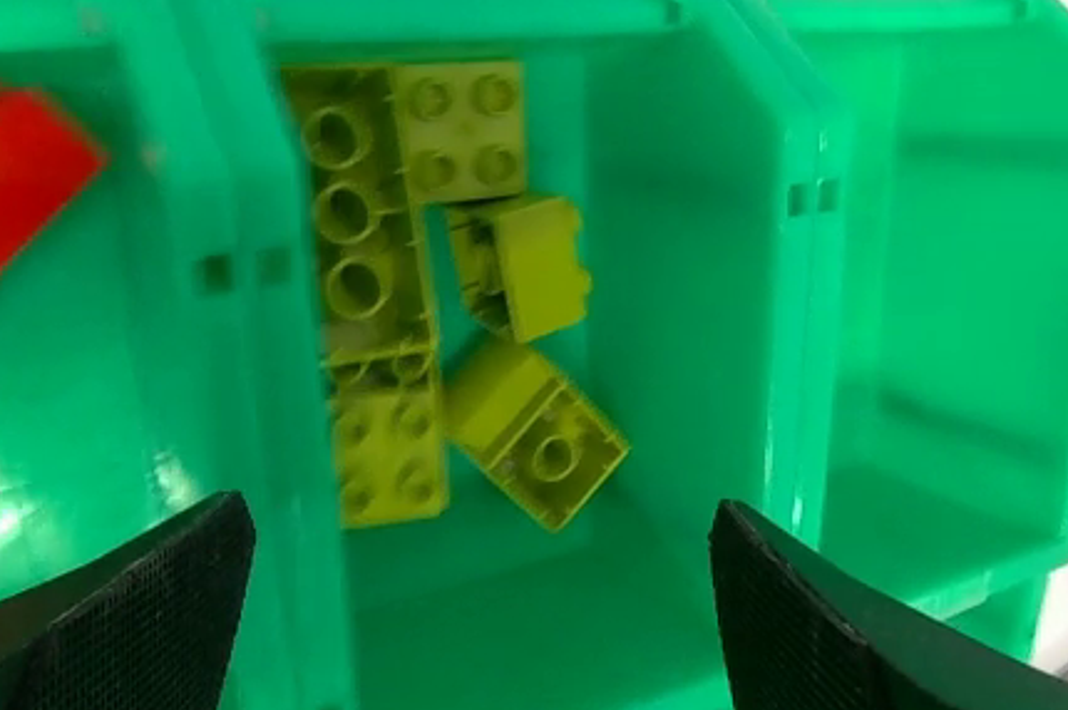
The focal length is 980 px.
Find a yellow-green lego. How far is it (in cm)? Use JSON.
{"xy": [522, 420], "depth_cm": 25.1}
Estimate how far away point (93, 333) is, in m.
0.22
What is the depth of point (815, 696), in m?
0.10
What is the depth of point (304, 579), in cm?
17.3
